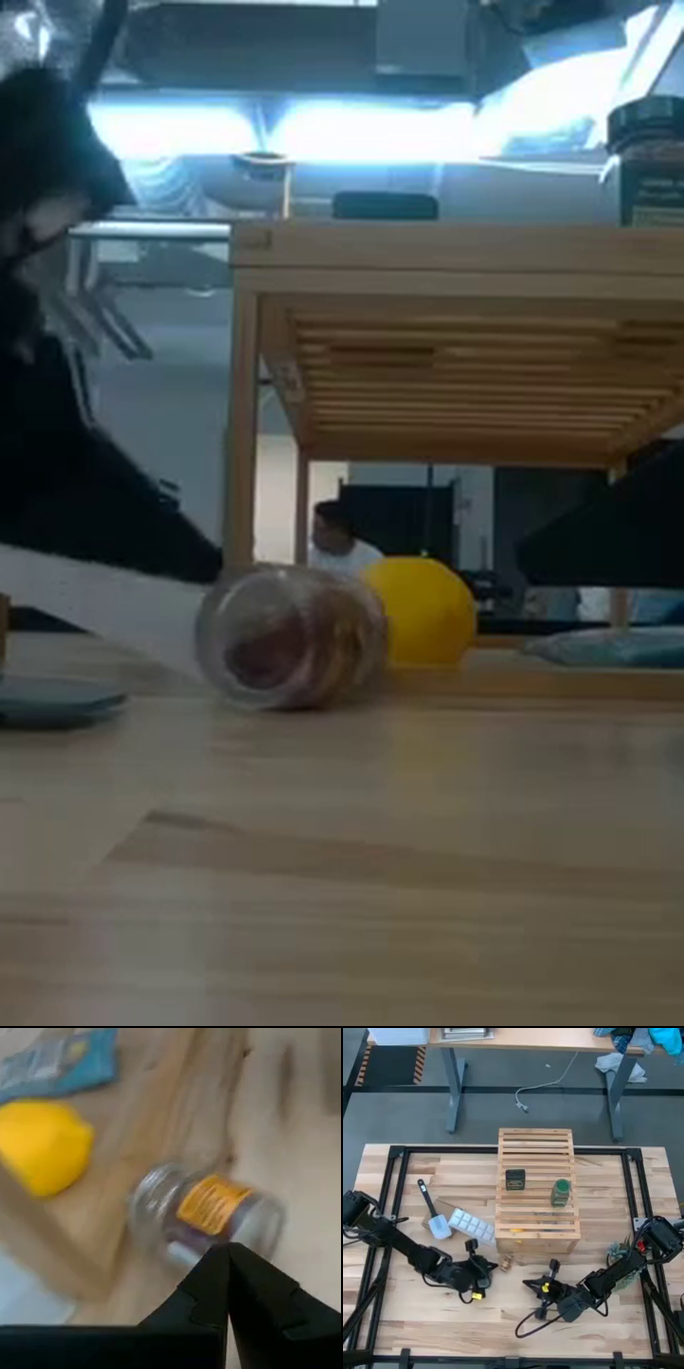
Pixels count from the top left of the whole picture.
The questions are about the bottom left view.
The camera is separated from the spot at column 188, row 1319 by 6 cm.
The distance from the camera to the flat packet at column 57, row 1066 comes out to 25 cm.
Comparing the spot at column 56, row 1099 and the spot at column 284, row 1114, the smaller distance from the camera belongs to the spot at column 284, row 1114.
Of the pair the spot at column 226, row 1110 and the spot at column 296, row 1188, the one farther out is the spot at column 226, row 1110.
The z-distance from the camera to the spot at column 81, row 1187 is 19 cm.
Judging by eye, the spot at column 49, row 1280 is 13 cm from the camera.
